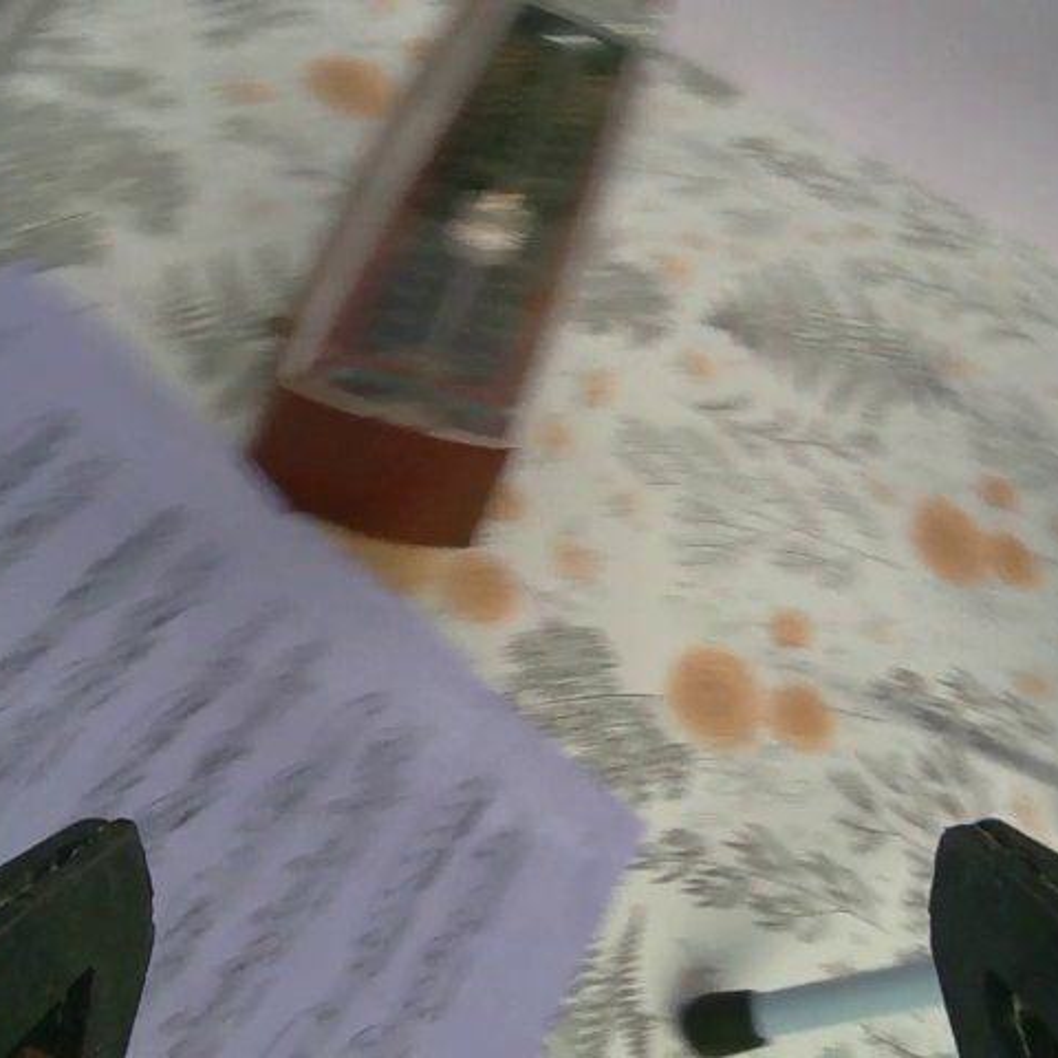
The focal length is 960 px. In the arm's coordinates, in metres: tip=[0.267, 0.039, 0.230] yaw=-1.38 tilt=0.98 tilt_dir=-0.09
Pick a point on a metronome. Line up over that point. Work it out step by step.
Metronome: pixel (395, 413)
Spot straight below the gripper: (254, 979)
Offset right in the picture: about 0.013 m
Offset up in the picture: about 0.159 m
Picture right, in the arm's axes = (cos(yaw), sin(yaw)) = (cos(-1.38), sin(-1.38)) = (0.190, -0.982)
Picture up, in the arm's axes = (-sin(yaw), cos(yaw)) = (0.982, 0.190)
Move = offset right * picture right + offset up * picture up = 0.013 * (0.190, -0.982) + 0.159 * (0.982, 0.190) = (0.159, 0.017) m
Goal = tip + move = (0.267, 0.039) + (0.159, 0.017) = (0.426, 0.056) m
Distance to move = sqrt(0.159^2 + 0.017^2) = 0.160 m
Already lined up (within 0.02 m)? 0.160 >= 0.02, so no
